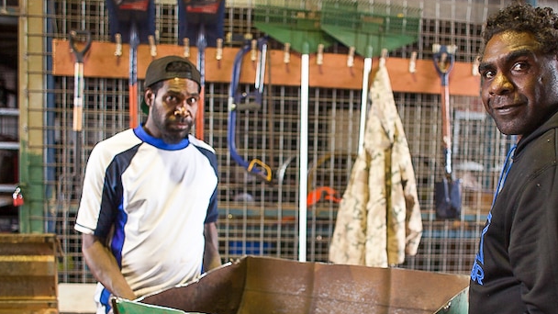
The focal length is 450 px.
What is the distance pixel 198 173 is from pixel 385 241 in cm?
110

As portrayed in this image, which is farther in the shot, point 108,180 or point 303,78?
point 303,78

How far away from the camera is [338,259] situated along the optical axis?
2.51 m

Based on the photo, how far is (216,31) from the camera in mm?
2712

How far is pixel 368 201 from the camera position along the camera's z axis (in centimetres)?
249

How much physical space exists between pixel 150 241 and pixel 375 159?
1291 millimetres

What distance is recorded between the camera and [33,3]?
2714mm

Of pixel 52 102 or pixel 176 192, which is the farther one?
pixel 52 102

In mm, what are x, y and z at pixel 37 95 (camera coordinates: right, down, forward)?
(-1385, -352, 2728)

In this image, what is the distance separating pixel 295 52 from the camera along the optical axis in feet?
8.99

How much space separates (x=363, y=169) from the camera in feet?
8.23

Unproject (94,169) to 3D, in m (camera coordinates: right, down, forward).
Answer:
(-0.69, 0.05, 1.77)

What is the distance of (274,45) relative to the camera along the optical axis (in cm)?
284

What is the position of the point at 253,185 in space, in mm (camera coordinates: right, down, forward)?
(-151, 179, 2809)

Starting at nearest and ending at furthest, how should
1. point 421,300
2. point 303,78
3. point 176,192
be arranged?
point 421,300 < point 176,192 < point 303,78

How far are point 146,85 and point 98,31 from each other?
1178mm

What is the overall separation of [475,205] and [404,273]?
1486mm

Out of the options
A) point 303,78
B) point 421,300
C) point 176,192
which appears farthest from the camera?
point 303,78

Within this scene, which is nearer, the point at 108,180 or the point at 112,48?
the point at 108,180

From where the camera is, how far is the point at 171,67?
70.3 inches

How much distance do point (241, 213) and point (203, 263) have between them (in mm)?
719

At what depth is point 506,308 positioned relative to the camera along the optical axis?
0.96 metres

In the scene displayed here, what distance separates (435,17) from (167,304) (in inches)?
90.0
